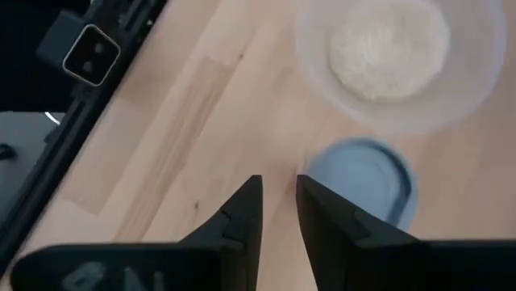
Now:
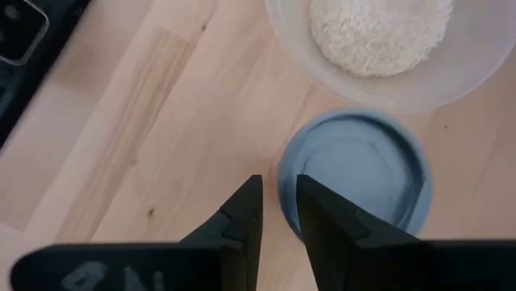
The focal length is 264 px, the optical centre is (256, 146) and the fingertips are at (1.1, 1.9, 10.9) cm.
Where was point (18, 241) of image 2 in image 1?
[93, 223]
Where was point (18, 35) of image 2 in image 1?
[101, 64]
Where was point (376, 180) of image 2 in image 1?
[376, 189]
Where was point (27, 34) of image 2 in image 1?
[106, 63]
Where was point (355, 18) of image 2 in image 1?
[366, 53]
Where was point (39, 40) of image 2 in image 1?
[113, 65]
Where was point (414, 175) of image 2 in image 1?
[405, 189]
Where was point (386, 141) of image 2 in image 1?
[387, 162]
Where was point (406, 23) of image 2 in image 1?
[409, 58]
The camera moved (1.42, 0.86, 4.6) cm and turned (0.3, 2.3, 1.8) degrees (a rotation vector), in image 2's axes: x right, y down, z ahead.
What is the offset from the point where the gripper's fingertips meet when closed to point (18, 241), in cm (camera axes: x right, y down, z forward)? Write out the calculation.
Match in image 1: (93, 223)
Lens distortion: small
With the camera's turn undone = (93, 223) rotated by (-0.3, -2.3, -1.8) degrees = (80, 232)
Disparity in x = 80 - 18 = 62 px
Pixels from centre = 80 - 256 = -176 px
Depth = (focal length * move right - pixels from centre * move ahead) / disparity = (264 * 1.42 - (-176) * 4.6) / 62 = (374.88 - (-809.6)) / 62 = 1184.48 / 62 = 19.1 cm
Right of the camera ≈ -17.4 cm
Down from the camera ≈ 6.9 cm
Offset = (right, down, depth) - fingertips = (-17.4, 6.9, 19.1) - (1.1, 1.9, 10.9) = (-18.5, 5.0, 8.2) cm
Between the fingers? no
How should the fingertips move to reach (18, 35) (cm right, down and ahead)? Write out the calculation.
Match in image 1: (101, 64)
Lens distortion: small
With the camera's turn undone = (101, 64) rotated by (-0.3, -2.3, -1.8) degrees = (84, 69)
Disparity in x = 84 - 18 = 66 px
Pixels from centre = 84 - 256 = -172 px
Depth = (focal length * move right - pixels from centre * move ahead) / disparity = (264 * 1.42 - (-172) * 4.6) / 66 = (374.88 - (-791.2)) / 66 = 1166.08 / 66 = 17.7 cm
Right of the camera ≈ -16.1 cm
Down from the camera ≈ -7.5 cm
Offset = (right, down, depth) - fingertips = (-16.1, -7.5, 17.7) - (1.1, 1.9, 10.9) = (-17.2, -9.4, 6.8) cm
Between the fingers? no
